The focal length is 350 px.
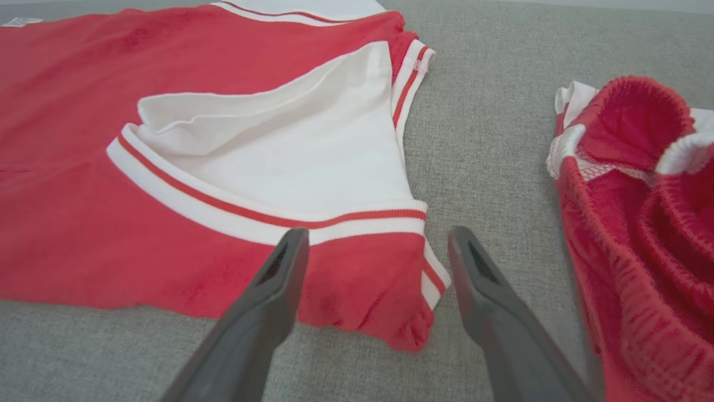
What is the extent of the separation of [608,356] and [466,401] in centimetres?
4.9

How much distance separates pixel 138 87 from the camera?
0.23 m

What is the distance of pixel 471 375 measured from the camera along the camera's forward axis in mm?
123

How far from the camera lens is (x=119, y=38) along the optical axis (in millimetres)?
262

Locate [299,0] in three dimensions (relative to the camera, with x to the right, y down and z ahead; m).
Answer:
(-0.050, -0.174, 0.309)

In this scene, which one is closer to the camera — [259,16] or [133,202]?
[133,202]

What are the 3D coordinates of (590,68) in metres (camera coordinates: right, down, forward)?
(0.148, -0.084, 0.209)

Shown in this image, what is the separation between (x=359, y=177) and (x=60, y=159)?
168 millimetres

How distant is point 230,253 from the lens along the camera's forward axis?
0.15 metres

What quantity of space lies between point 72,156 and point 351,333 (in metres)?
0.18

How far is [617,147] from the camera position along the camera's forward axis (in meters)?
0.15

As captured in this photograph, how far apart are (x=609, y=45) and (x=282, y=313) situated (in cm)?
27.1

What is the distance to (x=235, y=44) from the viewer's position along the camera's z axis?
0.25 m

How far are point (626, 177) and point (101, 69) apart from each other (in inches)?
12.64

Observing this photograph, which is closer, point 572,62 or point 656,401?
point 656,401

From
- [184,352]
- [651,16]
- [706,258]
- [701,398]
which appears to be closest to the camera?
[701,398]

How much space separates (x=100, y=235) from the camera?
163 mm

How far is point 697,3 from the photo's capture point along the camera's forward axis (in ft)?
1.21

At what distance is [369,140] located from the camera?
0.568ft

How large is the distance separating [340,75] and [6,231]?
0.17 metres

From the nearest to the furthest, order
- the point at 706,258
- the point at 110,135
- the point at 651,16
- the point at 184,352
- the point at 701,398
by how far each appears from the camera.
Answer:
1. the point at 701,398
2. the point at 706,258
3. the point at 184,352
4. the point at 110,135
5. the point at 651,16

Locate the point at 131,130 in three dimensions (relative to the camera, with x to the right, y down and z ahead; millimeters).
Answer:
(-105, -33, 172)

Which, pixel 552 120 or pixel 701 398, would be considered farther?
pixel 552 120
